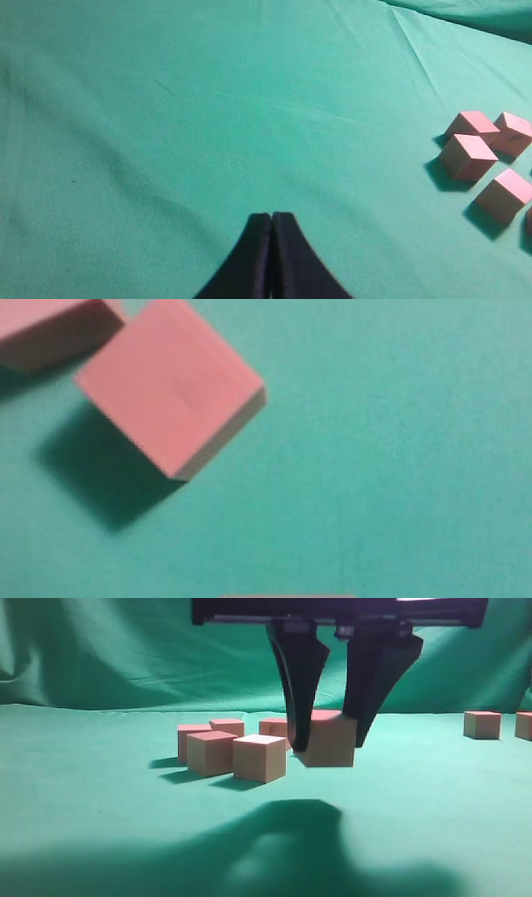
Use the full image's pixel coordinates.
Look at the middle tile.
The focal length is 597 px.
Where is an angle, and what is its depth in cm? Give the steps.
Location: (171, 382)
Edges: (119, 332), (228, 441)
Size in pixels = √((228 − 119)² + (441 − 332)²) = 154 px
True size ≈ 3.5 cm
Distance = focal length × true size ÷ size in pixels = 597 × 3.5 ÷ 154 = 13.6 cm
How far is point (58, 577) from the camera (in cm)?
16.3
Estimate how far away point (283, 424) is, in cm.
16.3
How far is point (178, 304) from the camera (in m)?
0.135
